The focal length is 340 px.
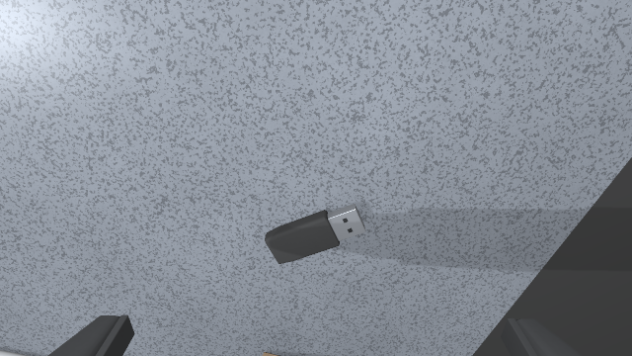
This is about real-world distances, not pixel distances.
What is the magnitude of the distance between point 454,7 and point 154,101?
0.345 feet

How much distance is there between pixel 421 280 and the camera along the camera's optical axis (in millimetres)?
155

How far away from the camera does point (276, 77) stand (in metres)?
0.115

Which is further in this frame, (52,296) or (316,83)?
(52,296)

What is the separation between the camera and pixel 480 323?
6.56 inches

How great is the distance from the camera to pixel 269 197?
5.37 inches

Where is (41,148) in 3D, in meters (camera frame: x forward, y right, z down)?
(0.129, -0.105, -0.011)

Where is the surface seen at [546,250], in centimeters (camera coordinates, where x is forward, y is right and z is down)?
(14.6, 10.0, 3.2)

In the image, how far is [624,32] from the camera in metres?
0.107

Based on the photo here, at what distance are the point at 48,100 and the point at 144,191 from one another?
0.148ft

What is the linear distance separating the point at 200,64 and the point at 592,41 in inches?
5.05

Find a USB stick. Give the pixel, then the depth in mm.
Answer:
[313, 233], 135 mm

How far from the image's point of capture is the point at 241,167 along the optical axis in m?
0.131

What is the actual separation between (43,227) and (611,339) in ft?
0.914

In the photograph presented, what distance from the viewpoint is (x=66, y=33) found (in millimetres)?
110

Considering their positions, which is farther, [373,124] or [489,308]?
[489,308]

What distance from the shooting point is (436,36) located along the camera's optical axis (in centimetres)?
10.8

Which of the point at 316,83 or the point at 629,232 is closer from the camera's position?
the point at 316,83
